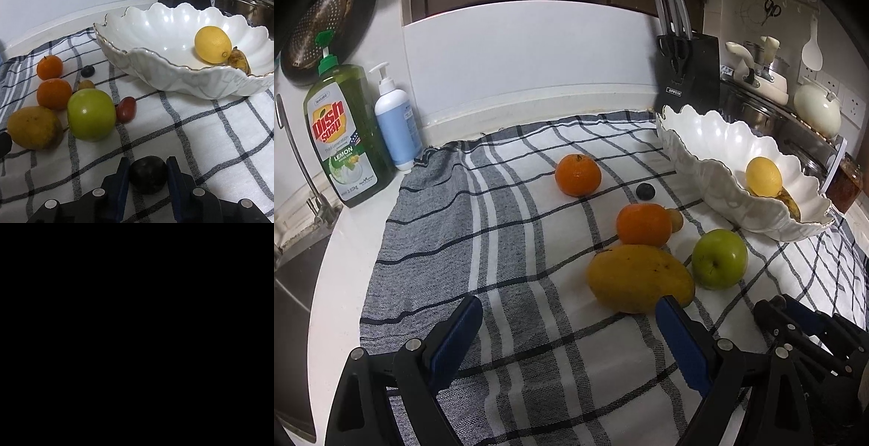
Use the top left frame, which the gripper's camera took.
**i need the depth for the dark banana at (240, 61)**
16.9 cm

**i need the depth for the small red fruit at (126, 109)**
16.0 cm

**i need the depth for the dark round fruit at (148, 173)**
10.5 cm

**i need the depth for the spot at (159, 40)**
28.3 cm

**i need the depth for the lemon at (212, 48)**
18.5 cm

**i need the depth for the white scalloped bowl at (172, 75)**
12.7 cm

